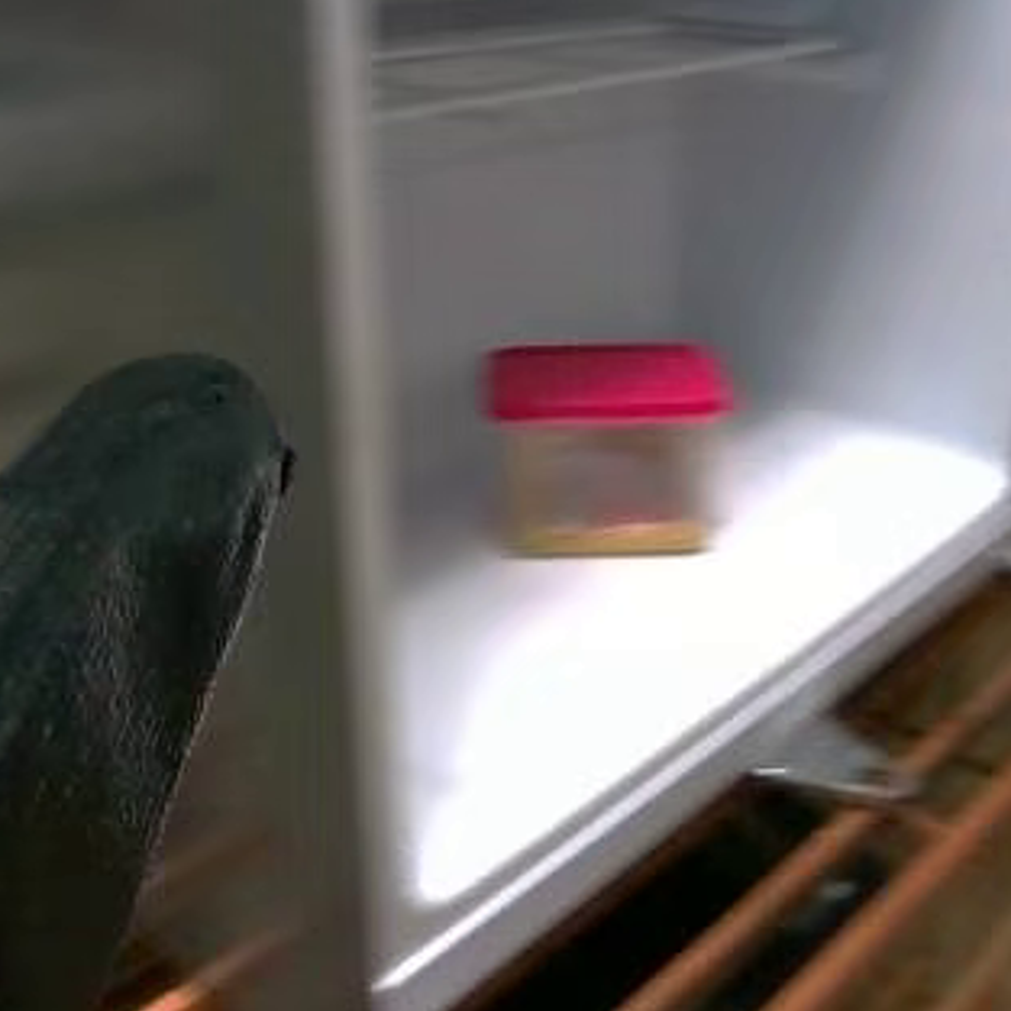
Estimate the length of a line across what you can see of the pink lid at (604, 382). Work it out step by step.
True size ~ 8.7 cm
Edge pixels: (486, 382), (725, 382)
Size in the image = 725 - 486 = 239 px
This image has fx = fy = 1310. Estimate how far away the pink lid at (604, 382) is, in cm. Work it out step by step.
Distance from the camera = focal length * true size / size in the image = 1310 * 8.7 / 239 = 47.7 cm
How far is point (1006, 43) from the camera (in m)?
0.495
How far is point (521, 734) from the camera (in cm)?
38.7
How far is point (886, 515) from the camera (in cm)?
50.9
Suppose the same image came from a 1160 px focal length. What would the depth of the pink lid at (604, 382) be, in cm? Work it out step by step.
Distance from the camera = focal length * true size / size in the image = 1160 * 8.7 / 239 = 42.2 cm
